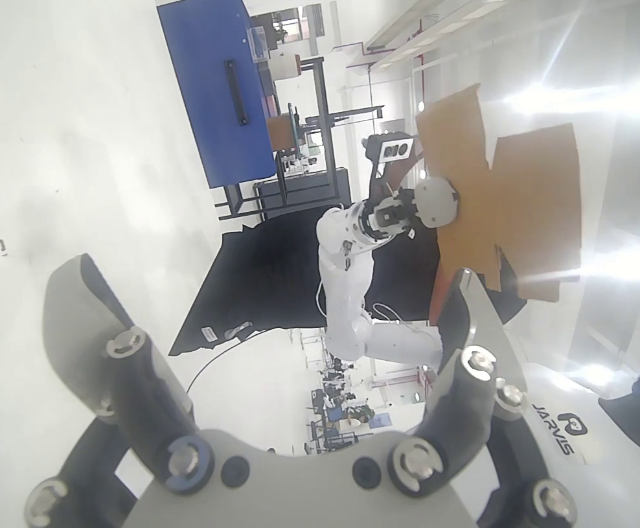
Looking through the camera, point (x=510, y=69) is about 517.3 centimetres away.
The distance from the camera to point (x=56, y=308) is 7.4 centimetres.
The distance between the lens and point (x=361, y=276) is 63.0 centimetres.
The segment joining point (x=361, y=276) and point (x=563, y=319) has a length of 554.6 centimetres.
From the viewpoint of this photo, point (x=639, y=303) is 413.4 centimetres away.
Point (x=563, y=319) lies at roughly 475.1 centimetres from the camera.
